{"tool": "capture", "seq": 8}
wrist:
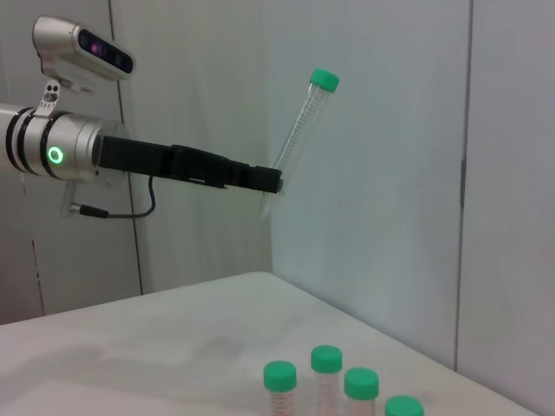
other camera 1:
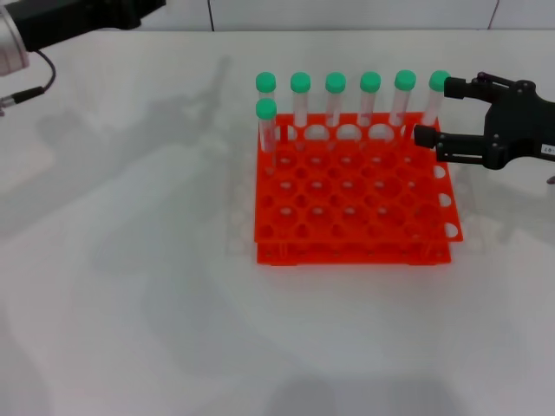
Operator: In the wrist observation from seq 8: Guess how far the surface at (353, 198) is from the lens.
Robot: Its depth is about 70.0cm.
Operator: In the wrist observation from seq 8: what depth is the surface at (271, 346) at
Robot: Roughly 64.9cm from the viewpoint.
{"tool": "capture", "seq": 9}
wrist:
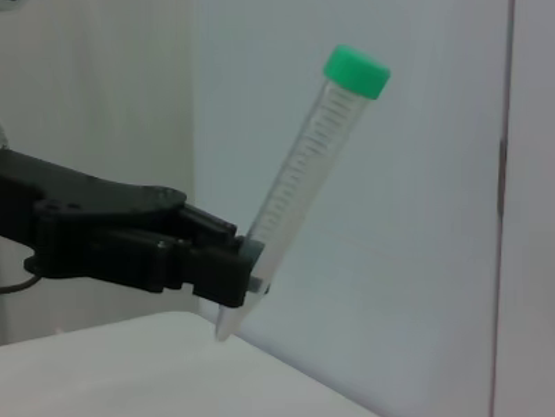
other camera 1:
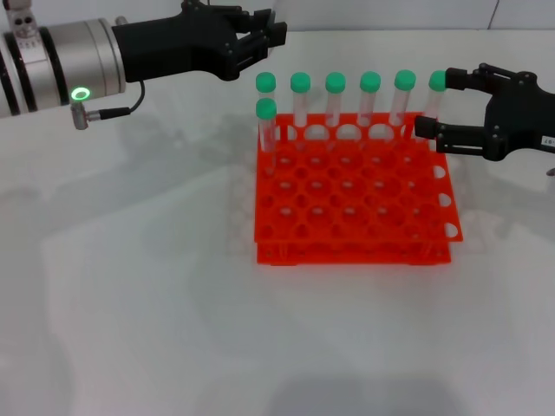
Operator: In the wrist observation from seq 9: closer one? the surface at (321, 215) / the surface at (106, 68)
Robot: That's the surface at (321, 215).
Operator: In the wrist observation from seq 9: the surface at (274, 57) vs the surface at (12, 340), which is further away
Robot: The farther one is the surface at (12, 340).
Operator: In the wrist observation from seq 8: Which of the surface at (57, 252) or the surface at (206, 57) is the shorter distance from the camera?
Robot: The closer one is the surface at (206, 57).
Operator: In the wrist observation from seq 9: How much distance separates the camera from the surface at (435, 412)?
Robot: Its depth is about 63.2cm.
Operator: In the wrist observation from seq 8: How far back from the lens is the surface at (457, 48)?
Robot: That's 52.5cm.
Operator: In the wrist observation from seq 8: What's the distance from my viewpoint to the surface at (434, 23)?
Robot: Estimated at 54.5cm.
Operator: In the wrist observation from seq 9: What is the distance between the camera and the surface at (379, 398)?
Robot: Close to 68.5cm.
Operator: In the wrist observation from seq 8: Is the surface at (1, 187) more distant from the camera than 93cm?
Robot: yes
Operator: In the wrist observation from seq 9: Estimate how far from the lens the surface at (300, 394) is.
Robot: Roughly 72.0cm.
